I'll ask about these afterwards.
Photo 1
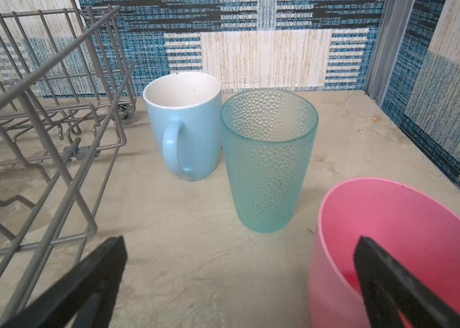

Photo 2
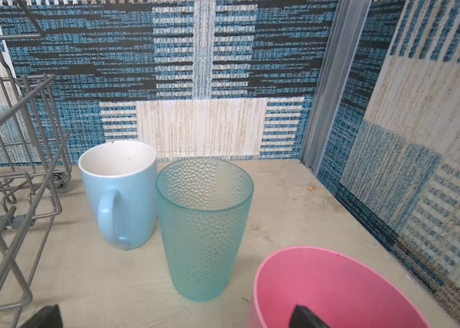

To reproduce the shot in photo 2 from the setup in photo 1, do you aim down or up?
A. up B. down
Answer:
A. up
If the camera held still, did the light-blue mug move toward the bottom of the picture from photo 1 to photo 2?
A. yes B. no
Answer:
A. yes
